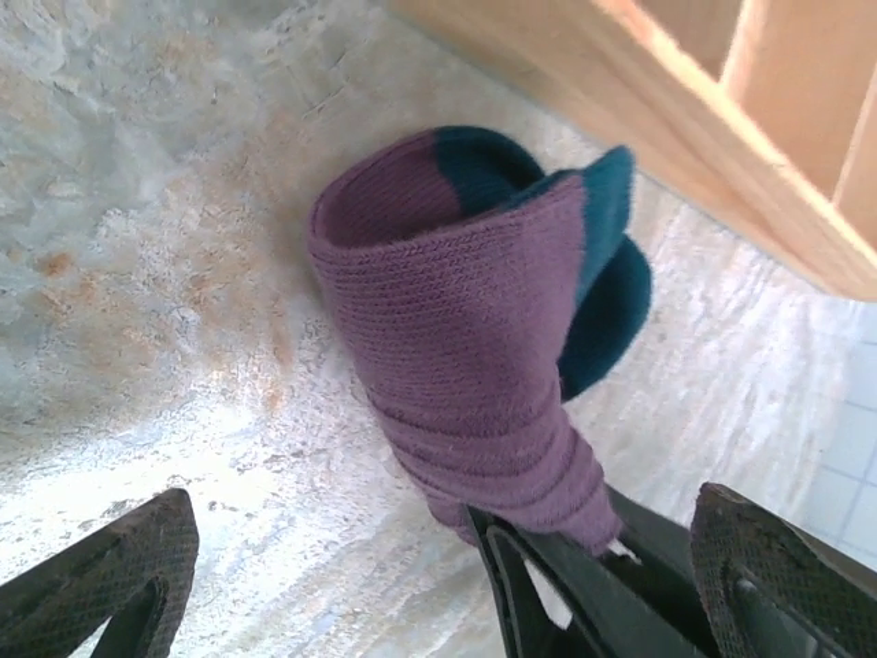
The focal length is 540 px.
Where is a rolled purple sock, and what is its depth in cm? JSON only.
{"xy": [459, 322], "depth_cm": 10.8}
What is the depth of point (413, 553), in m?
0.18
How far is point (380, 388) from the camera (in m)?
0.12
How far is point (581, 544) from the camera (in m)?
0.13
